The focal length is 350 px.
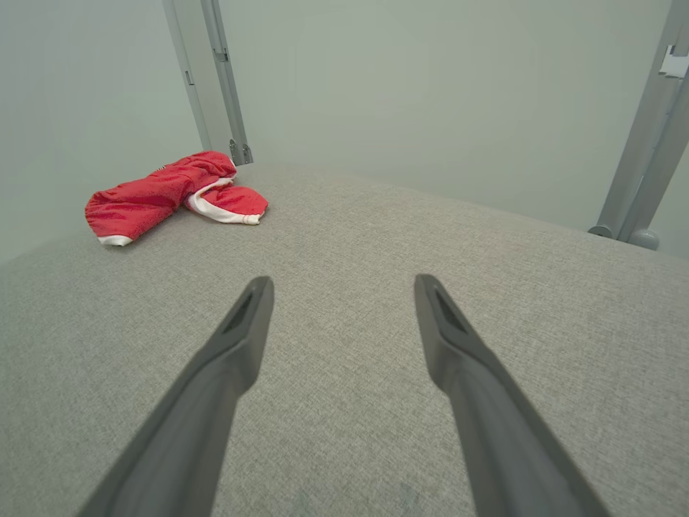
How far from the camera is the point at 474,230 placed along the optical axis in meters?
0.336

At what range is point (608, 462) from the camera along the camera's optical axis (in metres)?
0.157

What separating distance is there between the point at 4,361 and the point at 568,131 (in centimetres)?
70.7

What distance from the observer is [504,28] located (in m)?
0.510

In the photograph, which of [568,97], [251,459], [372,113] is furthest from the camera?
[372,113]

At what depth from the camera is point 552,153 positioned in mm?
550

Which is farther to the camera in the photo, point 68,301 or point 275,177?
point 275,177

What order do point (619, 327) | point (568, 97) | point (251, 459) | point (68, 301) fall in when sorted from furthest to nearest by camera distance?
point (568, 97), point (68, 301), point (619, 327), point (251, 459)

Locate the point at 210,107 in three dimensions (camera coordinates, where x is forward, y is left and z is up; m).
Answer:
(0.933, 0.360, 0.406)

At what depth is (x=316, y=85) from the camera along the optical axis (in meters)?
0.758

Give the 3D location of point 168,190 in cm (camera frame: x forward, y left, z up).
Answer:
(38.3, 19.5, 7.5)

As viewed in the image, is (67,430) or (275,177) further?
(275,177)

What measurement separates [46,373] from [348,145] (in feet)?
2.211

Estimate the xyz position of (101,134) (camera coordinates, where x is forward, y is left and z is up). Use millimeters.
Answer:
(762, 546, 278)

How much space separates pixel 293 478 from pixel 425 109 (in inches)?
24.61

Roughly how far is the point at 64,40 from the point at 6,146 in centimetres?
23.8

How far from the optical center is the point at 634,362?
0.199m

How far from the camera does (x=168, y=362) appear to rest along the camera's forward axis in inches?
9.30

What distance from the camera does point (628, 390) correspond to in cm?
18.4

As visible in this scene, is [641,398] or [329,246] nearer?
[641,398]

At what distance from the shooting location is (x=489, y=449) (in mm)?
64

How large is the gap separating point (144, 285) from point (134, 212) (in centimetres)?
10.0

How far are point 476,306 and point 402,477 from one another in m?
0.124
